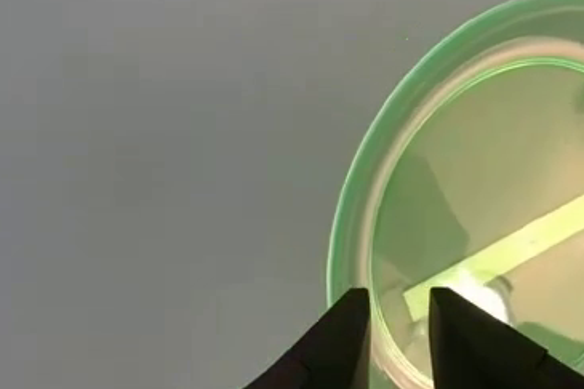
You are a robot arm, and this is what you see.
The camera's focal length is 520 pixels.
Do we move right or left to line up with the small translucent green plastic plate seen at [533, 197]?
The small translucent green plastic plate? right.
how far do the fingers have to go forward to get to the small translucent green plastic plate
Still 2.7in.
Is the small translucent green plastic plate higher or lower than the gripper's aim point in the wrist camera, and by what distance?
I'd say 0.1in up.
